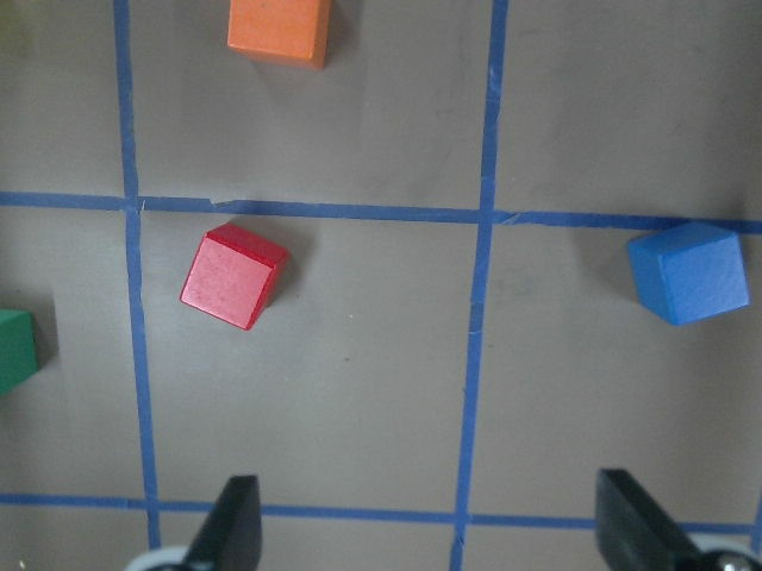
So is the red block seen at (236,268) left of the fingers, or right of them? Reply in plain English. Aligning the TCP with the red block seen at (236,268) requires a shift to the left.
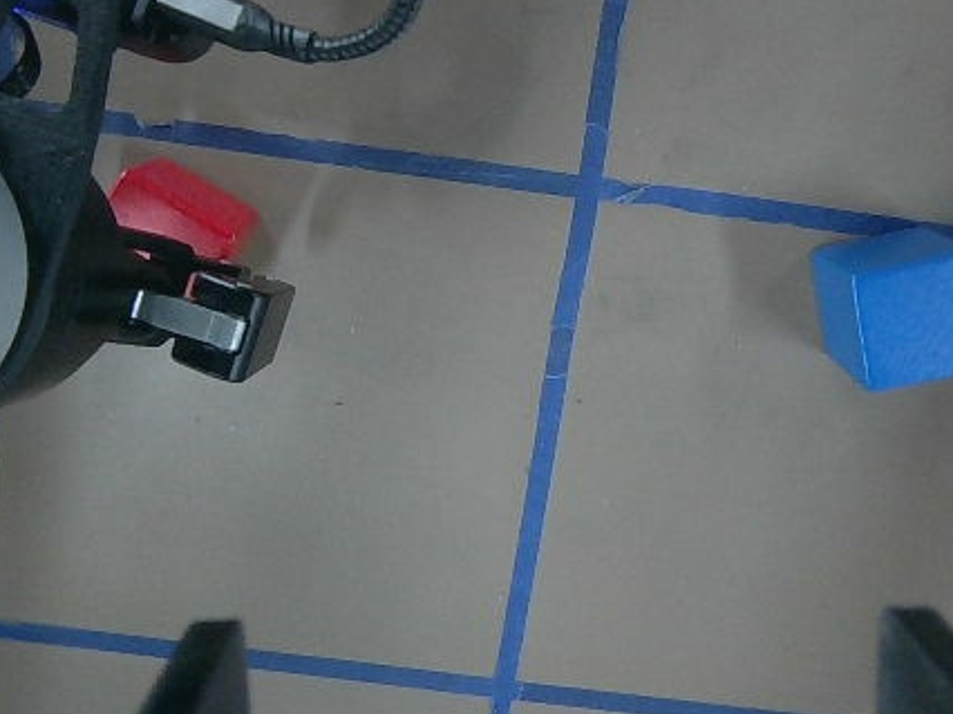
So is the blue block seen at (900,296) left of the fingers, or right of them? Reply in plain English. Aligning the TCP with the blue block seen at (900,296) requires a shift to the right.
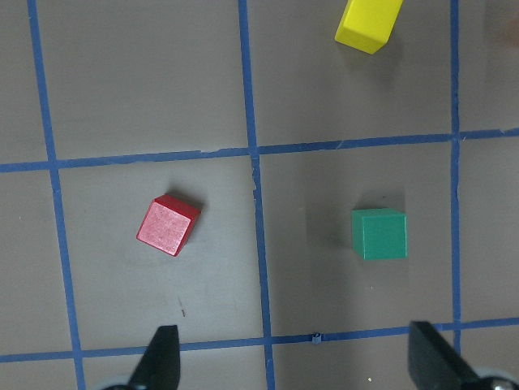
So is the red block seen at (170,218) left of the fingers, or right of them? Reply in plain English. Aligning the TCP with the red block seen at (170,218) requires a shift to the left.
